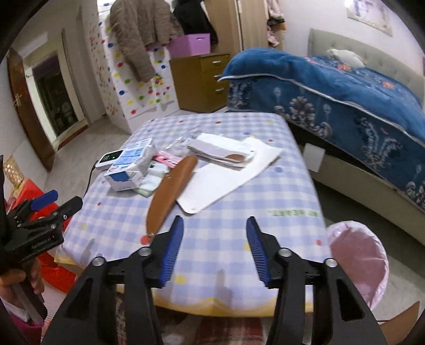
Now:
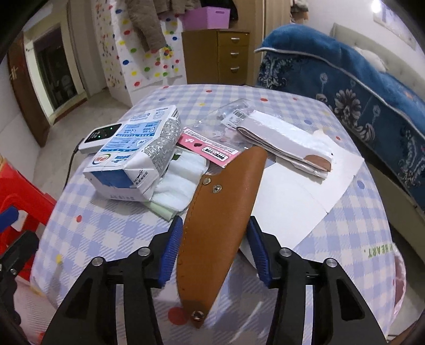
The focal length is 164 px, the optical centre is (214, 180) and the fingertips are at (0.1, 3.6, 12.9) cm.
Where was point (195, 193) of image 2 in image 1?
[160, 182]
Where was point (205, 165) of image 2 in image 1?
[167, 169]
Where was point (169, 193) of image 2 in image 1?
[148, 183]
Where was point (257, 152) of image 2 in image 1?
[191, 158]
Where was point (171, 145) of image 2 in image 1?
[148, 160]
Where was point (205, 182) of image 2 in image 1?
[164, 176]
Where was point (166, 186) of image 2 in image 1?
[146, 180]
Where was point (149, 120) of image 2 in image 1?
[137, 148]
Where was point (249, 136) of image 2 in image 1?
[194, 150]
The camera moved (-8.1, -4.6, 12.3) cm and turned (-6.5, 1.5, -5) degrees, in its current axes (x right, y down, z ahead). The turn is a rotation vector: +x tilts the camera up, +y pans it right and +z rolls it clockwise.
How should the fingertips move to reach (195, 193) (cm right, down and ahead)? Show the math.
In image 1: (160, 182)
Lens distortion: too large to triangulate
Depth: about 14.0 cm
Right of the camera = (x - centre x) * depth / focal length = (195 - 214) * 14.0 / 164 = -1.6 cm
Down from the camera = (y - centre y) * depth / focal length = (193 - 180) * 14.0 / 164 = 1.1 cm
Offset = (right, down, depth) - fingertips = (-1.6, 1.1, 14.0) - (0.1, 3.6, 12.9) = (-1.7, -2.5, 1.1) cm
If I closed now, would that point be between the fingertips? no
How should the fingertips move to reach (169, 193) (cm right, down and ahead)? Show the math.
In image 1: (148, 183)
Lens distortion: small
Corrected for the turn = (148, 183) rotated by (6.5, -1.5, 5) degrees = (143, 158)
Shift in y = 158 - 193 = -35 px
Pixels from centre = 158 - 180 = -22 px
Depth = (focal length * move down - pixels from centre * move ahead) / shift = (164 * (-4.6) - (-22) * 12.3) / (-35) = (-754.4 - (-270.6)) / (-35) = -483.8 / (-35) = 13.8 cm
Right of the camera: about -3.9 cm
Down from the camera: about 1.2 cm
Offset = (right, down, depth) - fingertips = (-3.9, 1.2, 13.8) - (0.1, 3.6, 12.9) = (-4.0, -2.4, 0.9) cm
If I closed now, would that point be between the fingertips? no
